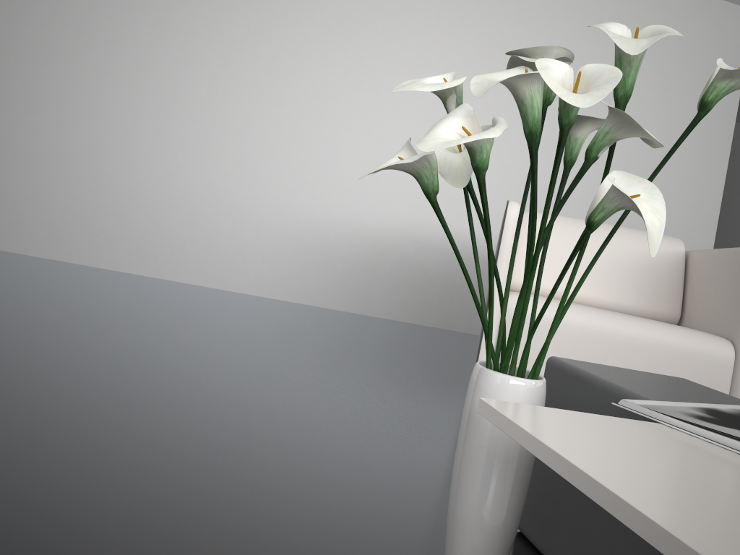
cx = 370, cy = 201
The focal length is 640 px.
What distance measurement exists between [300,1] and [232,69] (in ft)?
1.86

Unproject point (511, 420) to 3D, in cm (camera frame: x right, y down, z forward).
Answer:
(14, 21, 62)

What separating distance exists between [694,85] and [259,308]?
10.5 ft

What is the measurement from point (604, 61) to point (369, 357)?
8.81 ft

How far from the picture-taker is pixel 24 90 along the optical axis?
11.0 ft

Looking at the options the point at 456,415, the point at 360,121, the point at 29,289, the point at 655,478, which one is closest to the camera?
the point at 655,478

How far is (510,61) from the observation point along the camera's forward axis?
0.91 meters

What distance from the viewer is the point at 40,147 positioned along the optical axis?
3.38m

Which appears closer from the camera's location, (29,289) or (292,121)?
(29,289)

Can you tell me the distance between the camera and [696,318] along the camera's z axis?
86.4 inches

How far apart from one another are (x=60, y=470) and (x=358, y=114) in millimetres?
2930

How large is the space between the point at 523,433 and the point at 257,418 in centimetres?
100

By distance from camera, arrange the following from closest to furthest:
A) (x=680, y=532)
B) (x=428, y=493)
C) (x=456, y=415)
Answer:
(x=680, y=532) → (x=428, y=493) → (x=456, y=415)

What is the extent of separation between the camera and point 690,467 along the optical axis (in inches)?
22.7

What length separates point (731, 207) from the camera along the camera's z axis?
19.8 ft

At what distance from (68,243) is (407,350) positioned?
6.31 feet

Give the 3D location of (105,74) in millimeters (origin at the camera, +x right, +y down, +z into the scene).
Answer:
(-1436, -689, 3451)

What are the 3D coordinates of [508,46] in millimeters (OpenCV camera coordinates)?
(862, -962, 3963)

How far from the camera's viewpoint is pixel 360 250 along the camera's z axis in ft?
12.3

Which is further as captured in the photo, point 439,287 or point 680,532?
point 439,287

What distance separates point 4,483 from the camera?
3.06 feet

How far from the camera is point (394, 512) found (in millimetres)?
1109

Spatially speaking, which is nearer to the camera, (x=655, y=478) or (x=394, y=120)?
(x=655, y=478)
